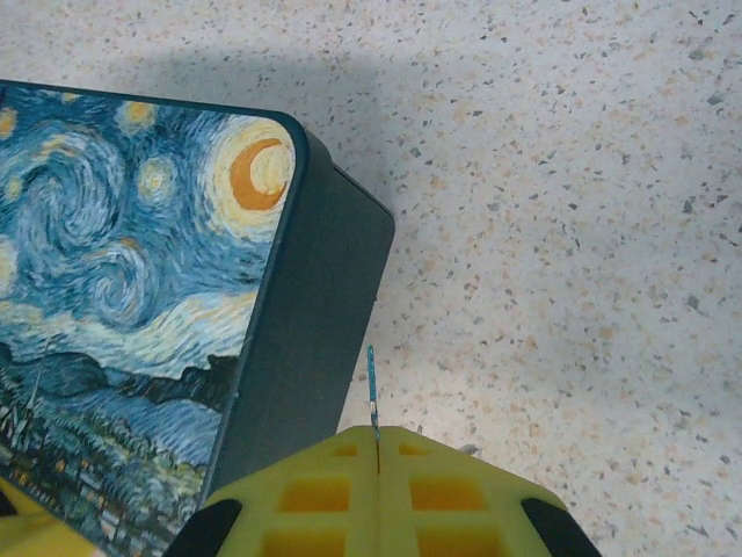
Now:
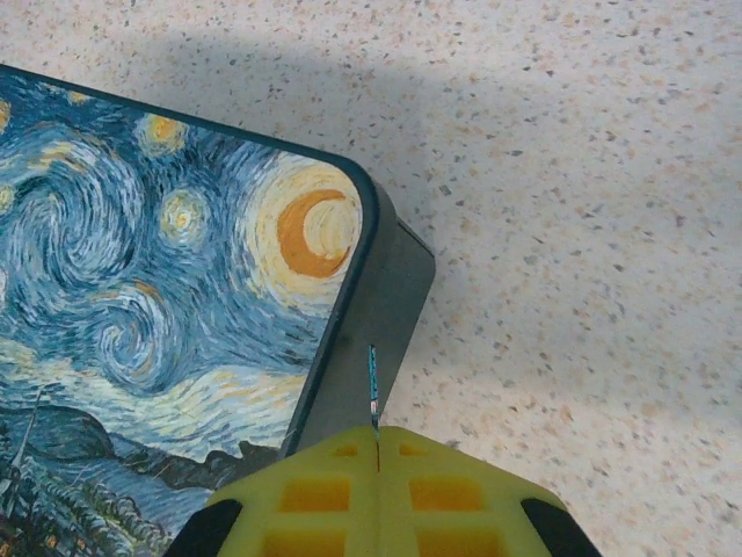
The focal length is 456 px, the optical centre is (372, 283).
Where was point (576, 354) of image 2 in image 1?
[538, 288]
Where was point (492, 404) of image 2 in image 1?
[464, 340]
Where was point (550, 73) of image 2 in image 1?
[504, 39]
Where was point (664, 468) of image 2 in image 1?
[623, 384]
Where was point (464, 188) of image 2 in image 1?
[432, 149]
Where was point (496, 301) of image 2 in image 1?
[465, 246]
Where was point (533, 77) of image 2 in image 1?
[490, 44]
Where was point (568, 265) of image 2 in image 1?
[528, 208]
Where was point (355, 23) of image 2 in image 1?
[331, 13]
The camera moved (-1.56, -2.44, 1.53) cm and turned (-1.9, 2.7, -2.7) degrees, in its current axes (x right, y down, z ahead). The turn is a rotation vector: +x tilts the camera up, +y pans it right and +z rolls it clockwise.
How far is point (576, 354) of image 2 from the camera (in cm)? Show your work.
Same point in image 1: (538, 288)
Lens distortion: small
Corrected for the turn = (538, 288) rotated by (1.9, -2.7, 2.7) degrees = (514, 280)
Parallax in y = 280 - 354 = -74 px
Pixels from centre = 280 - 283 = -3 px
Depth = (focal length * move down - pixels from centre * move ahead) / parallax = (456 * (-2.44) - (-3) * 1.53) / (-74) = (-1112.64 - (-4.59)) / (-74) = -1108.05 / (-74) = 15.0 cm
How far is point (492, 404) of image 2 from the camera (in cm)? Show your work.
Same point in image 1: (464, 340)
Lens distortion: small
Corrected for the turn = (464, 340) rotated by (1.9, -2.7, 2.7) degrees = (439, 328)
Parallax in y = 328 - 404 = -76 px
Pixels from centre = 328 - 283 = 45 px
Depth = (focal length * move down - pixels from centre * move ahead) / parallax = (456 * (-2.44) - 45 * 1.53) / (-76) = (-1112.64 - 68.85) / (-76) = -1181.49 / (-76) = 15.5 cm
